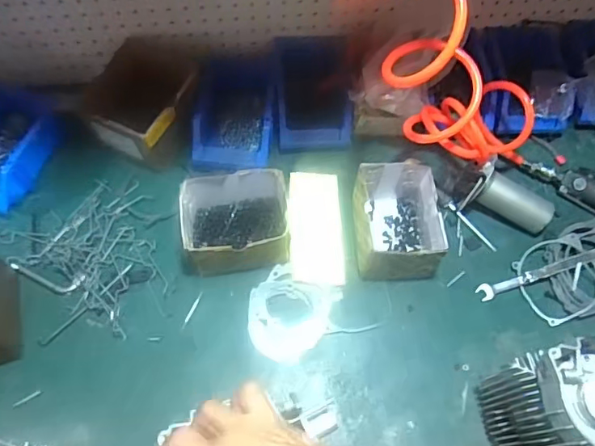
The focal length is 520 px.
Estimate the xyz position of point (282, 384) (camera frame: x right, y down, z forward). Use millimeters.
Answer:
(-20, 215, 689)

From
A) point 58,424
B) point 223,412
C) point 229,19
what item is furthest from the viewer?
point 229,19

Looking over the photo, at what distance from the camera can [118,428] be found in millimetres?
664

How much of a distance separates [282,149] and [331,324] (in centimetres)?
29.5

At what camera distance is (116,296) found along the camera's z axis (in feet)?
2.39

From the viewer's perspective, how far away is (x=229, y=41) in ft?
2.73

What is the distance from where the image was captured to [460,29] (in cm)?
50.6

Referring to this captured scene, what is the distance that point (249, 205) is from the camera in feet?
2.56

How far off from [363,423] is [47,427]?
1.332 feet

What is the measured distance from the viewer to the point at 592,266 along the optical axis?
0.74 metres

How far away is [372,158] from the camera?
84.5 centimetres

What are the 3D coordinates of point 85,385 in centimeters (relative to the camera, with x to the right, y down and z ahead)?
(-28.0, 21.5, 68.2)

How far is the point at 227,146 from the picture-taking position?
82.1 cm

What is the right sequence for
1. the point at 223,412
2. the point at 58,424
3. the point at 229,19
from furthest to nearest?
the point at 229,19 → the point at 58,424 → the point at 223,412

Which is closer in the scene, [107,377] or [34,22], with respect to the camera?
[107,377]

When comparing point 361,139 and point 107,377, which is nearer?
point 107,377

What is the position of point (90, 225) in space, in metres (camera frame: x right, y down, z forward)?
(-0.309, 0.004, 0.768)

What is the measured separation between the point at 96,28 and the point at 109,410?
562 mm

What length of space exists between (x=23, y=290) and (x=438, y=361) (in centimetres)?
59.1

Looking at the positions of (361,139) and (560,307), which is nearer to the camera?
(560,307)

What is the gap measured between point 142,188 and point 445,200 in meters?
0.47

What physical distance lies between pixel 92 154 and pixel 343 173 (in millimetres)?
402

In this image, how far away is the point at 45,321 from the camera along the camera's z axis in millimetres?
714
